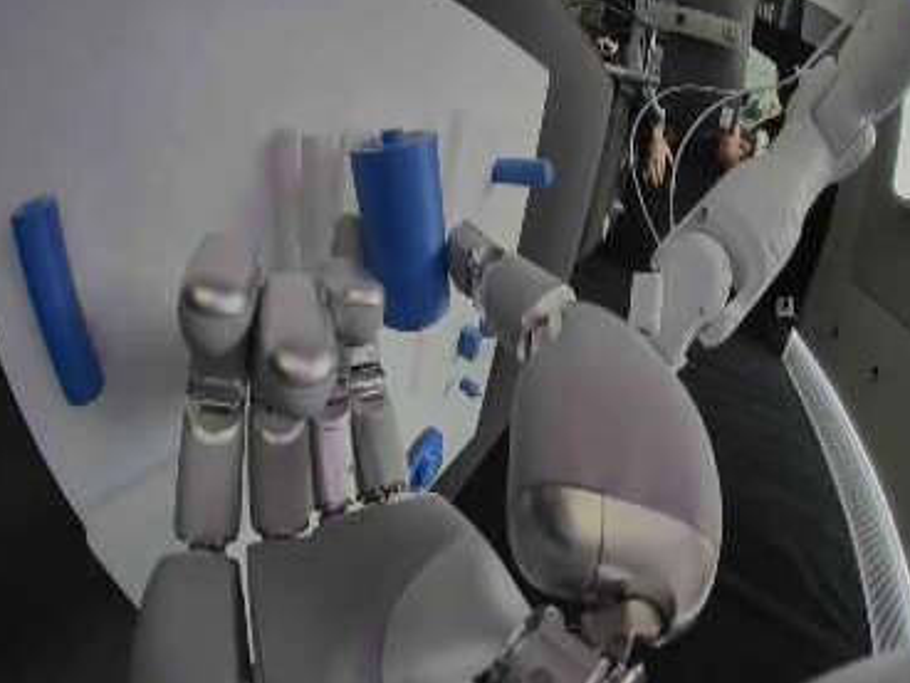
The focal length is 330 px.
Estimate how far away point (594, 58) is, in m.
0.39
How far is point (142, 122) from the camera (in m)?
0.08
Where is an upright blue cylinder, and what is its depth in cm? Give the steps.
Pixel: (404, 221)
Endpoints: (363, 234), (444, 227)
Span in pixels = √((444 − 363)² + (234 − 227)²) = 81 px
True span ≈ 3.1 cm
Depth = focal length × true span / span in pixels = 330 × 3.1 / 81 = 12.6 cm
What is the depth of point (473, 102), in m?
0.20
